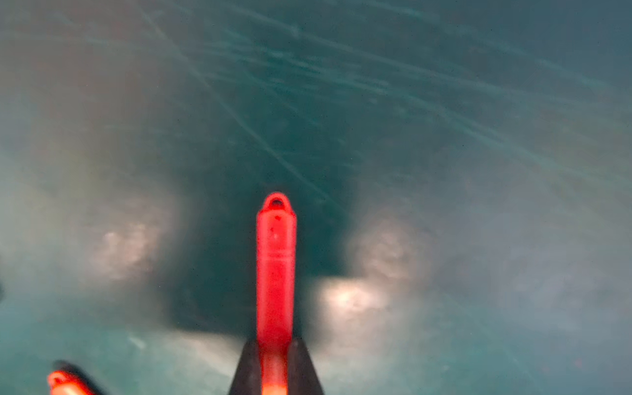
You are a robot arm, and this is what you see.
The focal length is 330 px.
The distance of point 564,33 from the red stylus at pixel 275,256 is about 75 mm.
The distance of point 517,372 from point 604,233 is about 43 mm.
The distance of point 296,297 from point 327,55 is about 57 mm.
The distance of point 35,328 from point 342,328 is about 86 mm.
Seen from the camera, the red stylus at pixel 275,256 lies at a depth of 81 mm.
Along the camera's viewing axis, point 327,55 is 69 mm out.
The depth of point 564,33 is 73 mm.
